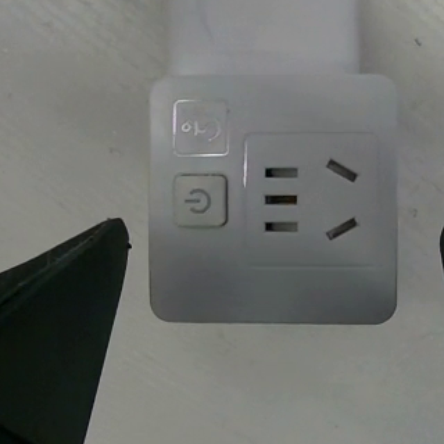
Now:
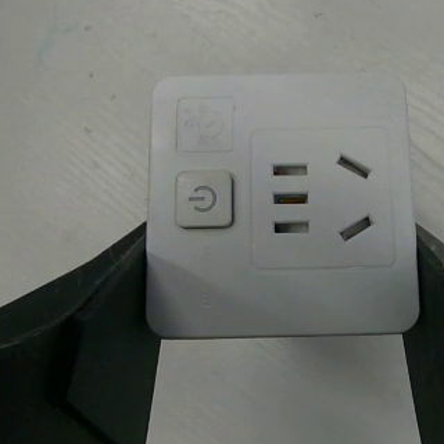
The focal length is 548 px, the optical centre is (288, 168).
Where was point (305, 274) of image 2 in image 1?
moved
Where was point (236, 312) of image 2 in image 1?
moved
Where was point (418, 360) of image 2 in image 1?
on the gripper
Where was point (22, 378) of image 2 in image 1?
on the gripper
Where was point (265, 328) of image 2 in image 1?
moved
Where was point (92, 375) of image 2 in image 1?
on the gripper
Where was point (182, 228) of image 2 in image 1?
moved
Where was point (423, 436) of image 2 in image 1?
on the gripper
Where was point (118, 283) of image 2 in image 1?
on the gripper
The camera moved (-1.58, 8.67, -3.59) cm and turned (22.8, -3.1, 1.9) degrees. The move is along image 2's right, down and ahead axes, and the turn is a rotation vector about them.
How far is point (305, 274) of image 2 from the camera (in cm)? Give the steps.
Match in image 1: it moved, so can't triangulate
Depth by eye ≈ 11.5 cm
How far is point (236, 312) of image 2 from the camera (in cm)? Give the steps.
Match in image 1: it moved, so can't triangulate
Depth by eye ≈ 11.5 cm
